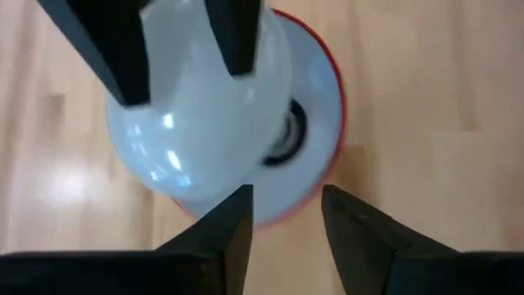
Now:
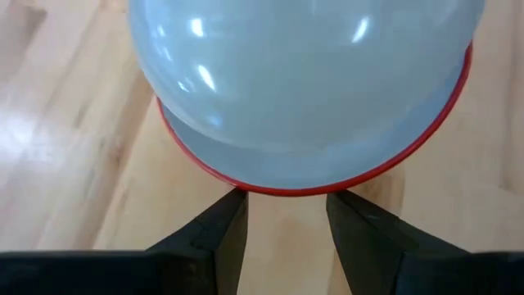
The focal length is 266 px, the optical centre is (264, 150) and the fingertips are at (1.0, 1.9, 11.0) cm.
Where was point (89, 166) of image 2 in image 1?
[129, 207]
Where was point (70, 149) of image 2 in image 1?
[113, 198]
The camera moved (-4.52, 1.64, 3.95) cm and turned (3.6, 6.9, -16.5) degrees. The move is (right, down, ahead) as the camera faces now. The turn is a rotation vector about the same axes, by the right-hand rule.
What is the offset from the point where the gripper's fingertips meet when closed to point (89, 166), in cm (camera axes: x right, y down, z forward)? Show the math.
In image 1: (129, 207)
Lens distortion: small
Without the rotation = (129, 207) rotated by (-3.6, -6.9, 16.5) degrees = (70, 180)
Parallax in x = 70 - 89 = -19 px
Pixels from centre = 70 - 264 = -194 px
Depth = (focal length * move right - pixels from centre * move ahead) / parallax = (266 * (-4.52) - (-194) * 3.95) / (-19) = (-1202.32 - (-766.3)) / (-19) = -436.02 / (-19) = 22.9 cm
Right of the camera = (x - centre x) * depth / focal length = (89 - 264) * 22.9 / 266 = -15.1 cm
Down from the camera = (y - centre y) * depth / focal length = (166 - 150) * 22.9 / 266 = 1.4 cm
Offset = (right, down, depth) - fingertips = (-15.1, 1.4, 22.9) - (1.0, 1.9, 11.0) = (-16.1, -0.5, 11.9) cm
Is that point where the fingertips would close? no
